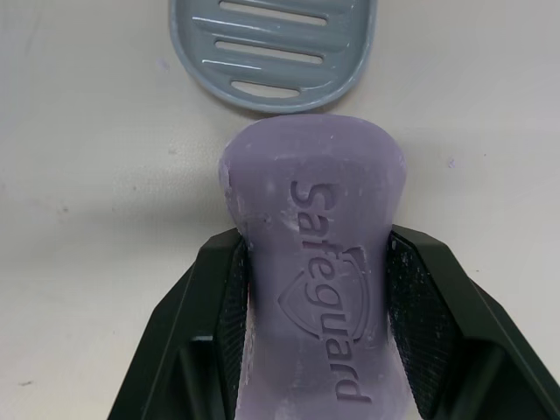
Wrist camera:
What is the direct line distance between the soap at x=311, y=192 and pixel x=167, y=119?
4.9 centimeters
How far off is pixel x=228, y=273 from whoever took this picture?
7.1 centimeters
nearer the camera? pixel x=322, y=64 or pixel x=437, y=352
pixel x=437, y=352
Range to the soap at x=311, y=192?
7.8 centimeters
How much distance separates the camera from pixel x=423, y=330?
6.9 centimeters
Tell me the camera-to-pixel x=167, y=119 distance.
9.8 centimeters
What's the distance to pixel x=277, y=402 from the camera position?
8.5 centimeters
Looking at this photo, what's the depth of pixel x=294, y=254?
8.1 centimeters
